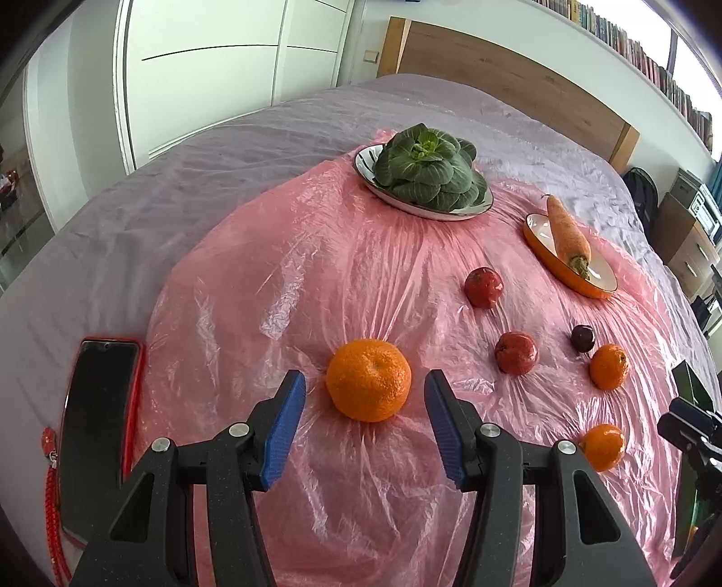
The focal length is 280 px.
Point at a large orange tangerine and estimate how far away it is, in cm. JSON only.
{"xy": [368, 380], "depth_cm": 12.8}
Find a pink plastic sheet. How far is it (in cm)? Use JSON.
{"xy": [289, 280], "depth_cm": 16.7}
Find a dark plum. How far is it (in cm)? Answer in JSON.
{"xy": [582, 337], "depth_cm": 19.5}
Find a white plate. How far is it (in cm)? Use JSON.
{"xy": [368, 170], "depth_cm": 31.8}
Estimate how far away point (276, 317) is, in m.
0.15
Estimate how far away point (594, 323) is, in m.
0.23
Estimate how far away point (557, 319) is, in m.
0.22
